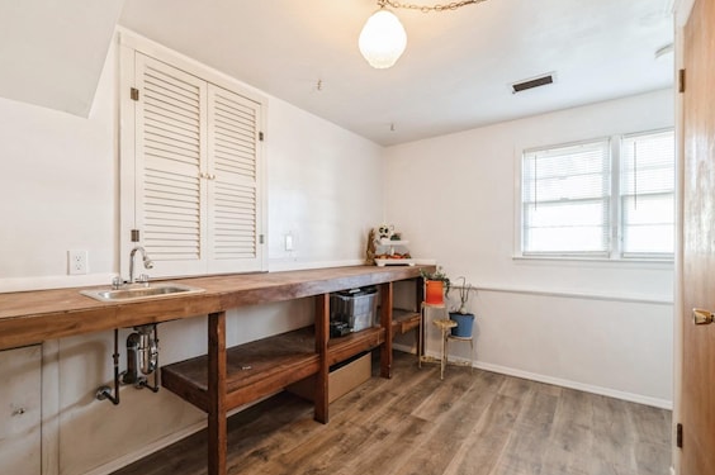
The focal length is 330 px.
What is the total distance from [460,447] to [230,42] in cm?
283

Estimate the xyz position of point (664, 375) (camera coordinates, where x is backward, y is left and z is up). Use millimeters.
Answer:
(-2572, -2365, -1069)

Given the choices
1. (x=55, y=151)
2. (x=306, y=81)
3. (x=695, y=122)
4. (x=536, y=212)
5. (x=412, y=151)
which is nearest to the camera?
(x=695, y=122)

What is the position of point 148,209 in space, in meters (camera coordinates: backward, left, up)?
(-1.93, 1.24, 0.16)

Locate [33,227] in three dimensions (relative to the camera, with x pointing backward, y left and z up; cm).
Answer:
(-154, 155, 5)

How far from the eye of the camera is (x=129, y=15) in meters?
1.75

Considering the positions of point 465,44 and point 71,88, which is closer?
point 71,88

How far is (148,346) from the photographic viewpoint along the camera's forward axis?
1.75 m

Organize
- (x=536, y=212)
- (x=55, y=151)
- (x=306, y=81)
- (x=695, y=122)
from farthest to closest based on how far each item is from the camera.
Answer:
(x=536, y=212), (x=306, y=81), (x=55, y=151), (x=695, y=122)

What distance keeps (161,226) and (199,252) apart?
296 mm

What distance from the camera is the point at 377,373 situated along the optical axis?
3.10 metres

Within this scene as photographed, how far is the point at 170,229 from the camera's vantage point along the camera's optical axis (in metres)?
2.02

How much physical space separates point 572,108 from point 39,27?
3.67m

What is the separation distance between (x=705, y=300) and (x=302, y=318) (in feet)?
8.32

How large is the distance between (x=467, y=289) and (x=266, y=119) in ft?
8.30

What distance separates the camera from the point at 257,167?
2579mm

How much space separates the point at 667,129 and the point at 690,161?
1684 millimetres

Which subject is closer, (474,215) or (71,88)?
(71,88)

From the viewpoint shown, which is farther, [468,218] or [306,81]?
[468,218]

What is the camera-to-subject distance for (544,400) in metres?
2.65

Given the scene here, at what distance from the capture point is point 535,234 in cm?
321

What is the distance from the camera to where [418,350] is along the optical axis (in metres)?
3.53

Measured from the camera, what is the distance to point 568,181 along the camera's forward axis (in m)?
3.08
